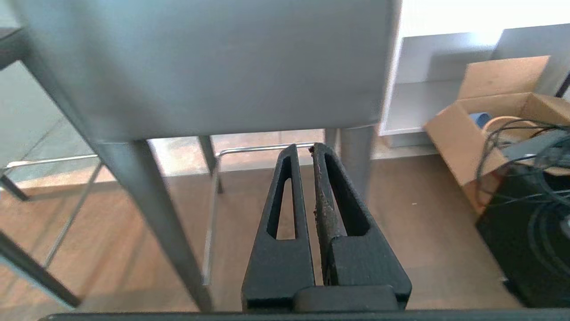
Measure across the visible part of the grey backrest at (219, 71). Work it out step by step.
Real span ≈ 35.5 cm
Edge pixels: (49, 71), (386, 71)
Span in the image = 386 - 49 = 337 px
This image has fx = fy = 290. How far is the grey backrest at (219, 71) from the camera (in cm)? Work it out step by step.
Distance = focal length × real span / span in the image = 290 × 35.5 / 337 = 30.5 cm
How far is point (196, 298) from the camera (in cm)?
63.9
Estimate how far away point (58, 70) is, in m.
0.295
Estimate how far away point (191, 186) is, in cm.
103.3
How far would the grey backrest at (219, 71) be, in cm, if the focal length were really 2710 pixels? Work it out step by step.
Distance = focal length × real span / span in the image = 2710 × 35.5 / 337 = 285.5 cm
